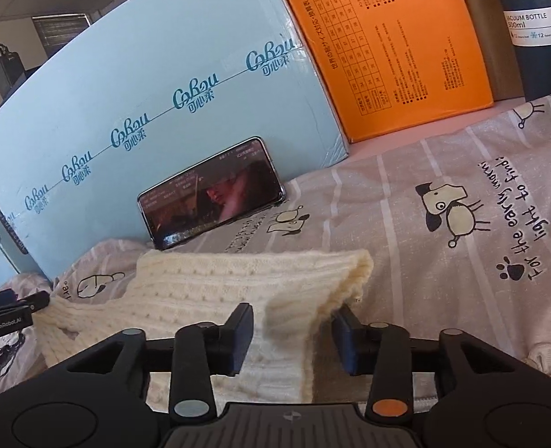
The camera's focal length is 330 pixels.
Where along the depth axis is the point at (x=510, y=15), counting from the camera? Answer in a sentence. The distance between the lens and the point at (x=510, y=15) is 0.227 m.
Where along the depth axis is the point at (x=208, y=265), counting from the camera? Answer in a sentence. The distance between the lens and the point at (x=208, y=265) is 0.229 m.
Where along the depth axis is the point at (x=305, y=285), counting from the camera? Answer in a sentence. The distance between the lens and the point at (x=305, y=285) is 0.159 m.
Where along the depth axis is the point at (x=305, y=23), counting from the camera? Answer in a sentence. The distance between the lens and the point at (x=305, y=23) is 0.342 m.
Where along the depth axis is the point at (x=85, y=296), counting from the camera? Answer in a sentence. The distance between the lens and the point at (x=85, y=296) is 0.335 m.
